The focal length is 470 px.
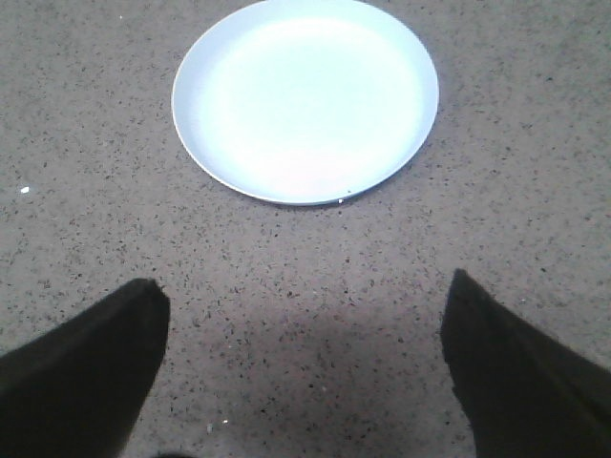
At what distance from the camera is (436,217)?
0.296 meters

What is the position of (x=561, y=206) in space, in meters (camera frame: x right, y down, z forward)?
(0.159, -0.001, 0.293)

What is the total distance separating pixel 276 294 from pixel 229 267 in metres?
0.034

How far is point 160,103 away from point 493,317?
0.317 m

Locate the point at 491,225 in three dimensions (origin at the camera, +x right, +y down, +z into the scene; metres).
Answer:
(0.114, 0.011, 0.290)

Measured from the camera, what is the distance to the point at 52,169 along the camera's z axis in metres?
0.330

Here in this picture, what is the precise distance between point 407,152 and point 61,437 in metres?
0.262

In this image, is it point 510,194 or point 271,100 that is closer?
point 510,194

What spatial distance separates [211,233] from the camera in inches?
11.82

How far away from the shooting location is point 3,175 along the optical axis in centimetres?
33.1

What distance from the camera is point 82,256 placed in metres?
0.298

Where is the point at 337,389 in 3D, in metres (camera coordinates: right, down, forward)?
(0.017, 0.098, 0.252)

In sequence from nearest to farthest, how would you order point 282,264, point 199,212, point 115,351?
point 115,351 → point 282,264 → point 199,212

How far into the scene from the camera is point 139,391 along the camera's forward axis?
0.308 feet

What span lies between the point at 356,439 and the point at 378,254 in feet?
0.336

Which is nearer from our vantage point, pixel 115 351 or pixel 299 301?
pixel 115 351

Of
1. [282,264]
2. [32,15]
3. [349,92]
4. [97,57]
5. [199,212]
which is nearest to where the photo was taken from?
[282,264]

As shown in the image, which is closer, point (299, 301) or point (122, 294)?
point (122, 294)

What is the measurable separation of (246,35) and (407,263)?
218 mm

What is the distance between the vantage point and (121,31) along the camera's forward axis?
1.287 ft

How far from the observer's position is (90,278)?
0.290m

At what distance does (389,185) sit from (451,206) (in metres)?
0.041

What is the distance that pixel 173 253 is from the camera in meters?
0.295
